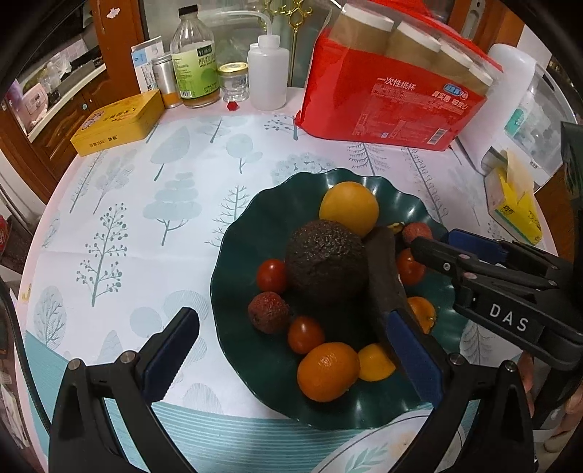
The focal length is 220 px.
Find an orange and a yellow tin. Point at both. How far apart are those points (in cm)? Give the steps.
Orange: pixel (348, 209), depth ≈ 17.5 cm
Yellow tin: pixel (118, 122), depth ≈ 23.4 cm
Gap across the image ≈ 36.0 cm
Depth gap = 23.4 - 17.5 = 5.9 cm
Distance = √(gap across the image² + depth gap²) = √(36.0² + 5.9²) = 36.5 cm
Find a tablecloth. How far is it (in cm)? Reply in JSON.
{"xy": [127, 218], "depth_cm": 21.2}
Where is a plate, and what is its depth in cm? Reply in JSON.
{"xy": [236, 254], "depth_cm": 18.2}
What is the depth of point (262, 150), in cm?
26.7
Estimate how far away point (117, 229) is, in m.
0.205
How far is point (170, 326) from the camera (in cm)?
8.6
